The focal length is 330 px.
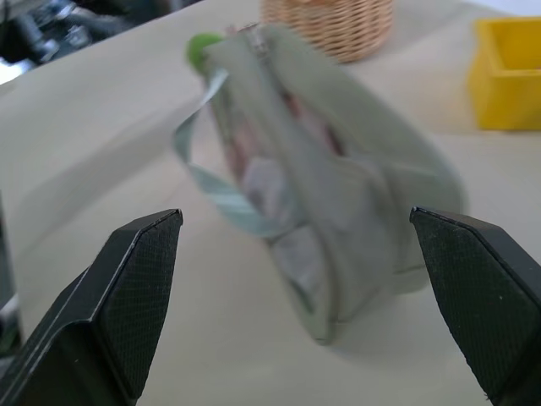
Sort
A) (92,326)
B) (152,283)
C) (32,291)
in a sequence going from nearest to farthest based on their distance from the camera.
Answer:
(92,326)
(152,283)
(32,291)

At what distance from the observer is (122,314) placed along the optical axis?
63mm

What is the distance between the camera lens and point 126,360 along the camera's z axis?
0.206ft

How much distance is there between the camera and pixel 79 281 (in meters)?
0.064

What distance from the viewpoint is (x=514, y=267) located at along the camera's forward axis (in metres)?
0.063

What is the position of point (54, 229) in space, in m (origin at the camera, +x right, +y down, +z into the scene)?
(-0.242, 0.031, 0.377)

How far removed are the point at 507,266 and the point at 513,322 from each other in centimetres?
1.0

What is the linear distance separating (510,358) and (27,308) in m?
0.391

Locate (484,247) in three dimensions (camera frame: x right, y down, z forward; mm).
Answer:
(46, 9, 70)

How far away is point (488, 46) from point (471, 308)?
39.0cm

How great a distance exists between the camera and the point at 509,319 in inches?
2.44

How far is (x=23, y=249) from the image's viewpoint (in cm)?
36.8

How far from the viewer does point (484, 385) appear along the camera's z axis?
0.225 feet

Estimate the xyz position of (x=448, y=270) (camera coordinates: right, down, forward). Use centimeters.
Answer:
(4.5, 1.7, 8.2)

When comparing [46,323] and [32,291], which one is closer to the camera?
[46,323]

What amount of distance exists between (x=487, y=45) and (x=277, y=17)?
26.0 cm

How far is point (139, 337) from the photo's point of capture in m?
0.068

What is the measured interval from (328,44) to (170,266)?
1.476 feet

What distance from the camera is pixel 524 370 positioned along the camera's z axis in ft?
0.204

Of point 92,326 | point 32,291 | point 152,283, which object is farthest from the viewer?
point 32,291

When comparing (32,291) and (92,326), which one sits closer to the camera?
(92,326)

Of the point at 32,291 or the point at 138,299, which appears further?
the point at 32,291

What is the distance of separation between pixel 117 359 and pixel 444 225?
0.081m
